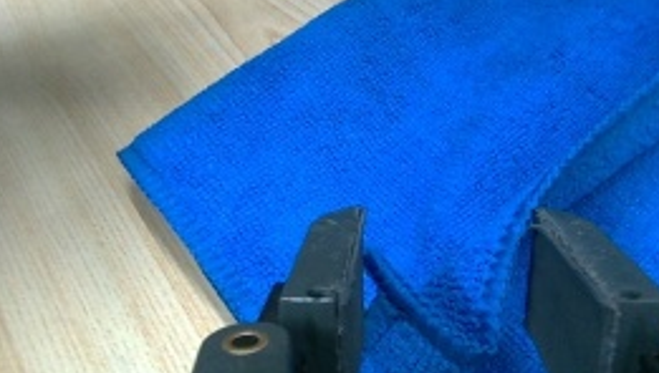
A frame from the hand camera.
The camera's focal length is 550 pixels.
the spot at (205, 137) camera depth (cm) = 17.6
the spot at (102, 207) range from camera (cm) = 18.3
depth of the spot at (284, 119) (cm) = 17.5
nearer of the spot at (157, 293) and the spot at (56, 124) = spot at (157, 293)
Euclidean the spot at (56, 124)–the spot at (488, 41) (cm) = 15.3
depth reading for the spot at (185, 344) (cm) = 15.1
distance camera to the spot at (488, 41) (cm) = 17.9
